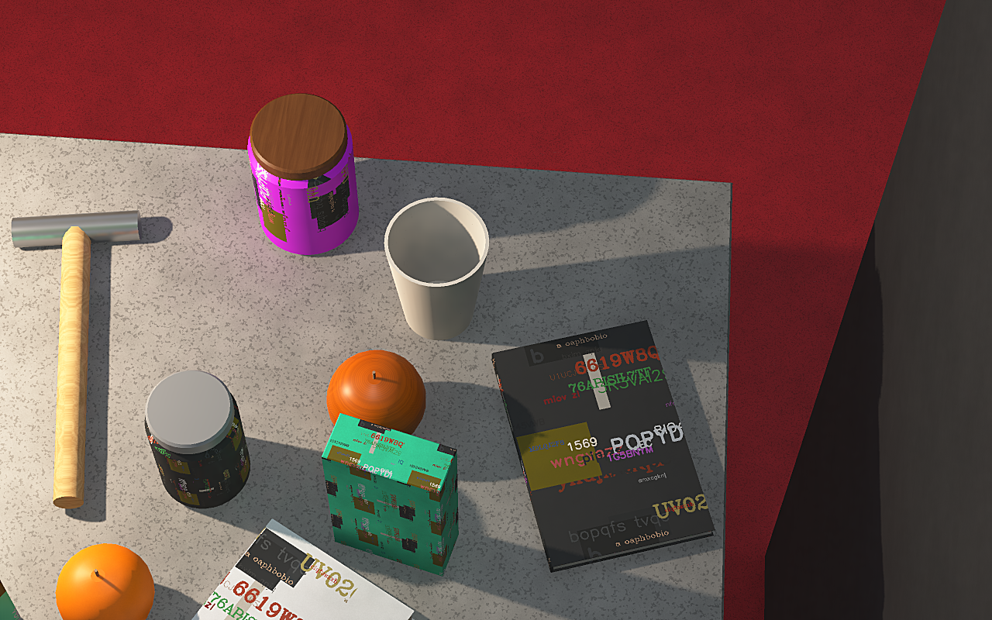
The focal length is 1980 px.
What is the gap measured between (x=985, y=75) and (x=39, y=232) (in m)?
0.82

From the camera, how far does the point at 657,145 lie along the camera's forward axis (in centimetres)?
287.6

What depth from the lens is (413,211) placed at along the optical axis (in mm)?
1654

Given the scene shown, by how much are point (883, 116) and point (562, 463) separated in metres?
1.42

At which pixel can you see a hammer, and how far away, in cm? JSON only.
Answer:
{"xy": [74, 327], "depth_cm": 168.9}

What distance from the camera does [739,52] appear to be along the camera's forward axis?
2.96 metres

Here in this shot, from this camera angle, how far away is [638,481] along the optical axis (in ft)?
5.37

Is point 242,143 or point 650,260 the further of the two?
point 242,143

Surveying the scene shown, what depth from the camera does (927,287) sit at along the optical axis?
1.56 meters

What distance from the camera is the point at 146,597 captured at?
154.5cm

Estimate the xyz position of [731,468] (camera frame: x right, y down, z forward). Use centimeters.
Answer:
(31.2, 21.0, 262.2)

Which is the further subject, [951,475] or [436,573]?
[436,573]

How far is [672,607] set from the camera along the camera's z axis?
1596 millimetres

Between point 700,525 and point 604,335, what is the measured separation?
0.630 ft

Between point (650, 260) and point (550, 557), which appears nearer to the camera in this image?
point (550, 557)

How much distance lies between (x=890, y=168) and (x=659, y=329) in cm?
123.4

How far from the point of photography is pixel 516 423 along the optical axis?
166.2 centimetres

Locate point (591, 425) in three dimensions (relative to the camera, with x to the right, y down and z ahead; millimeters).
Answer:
(80, 97, 1662)
